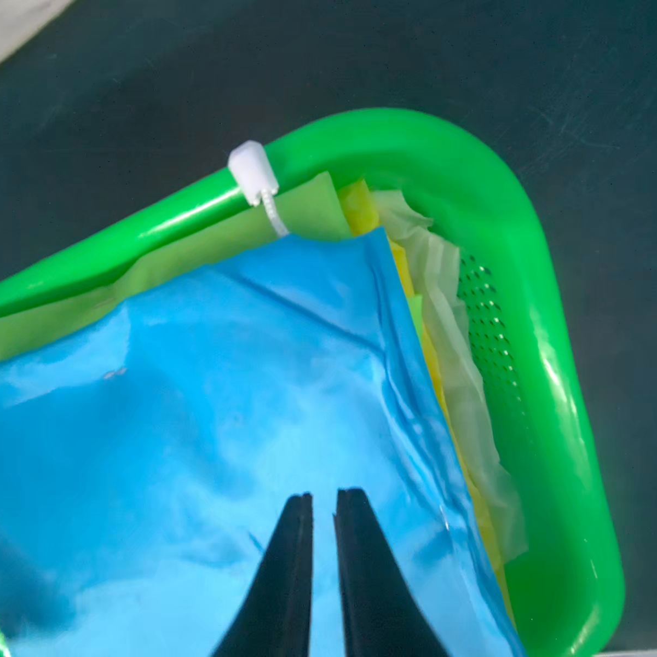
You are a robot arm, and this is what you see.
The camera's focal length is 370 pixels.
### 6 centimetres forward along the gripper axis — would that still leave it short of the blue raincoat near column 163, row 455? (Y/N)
N

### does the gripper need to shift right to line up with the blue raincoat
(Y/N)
N

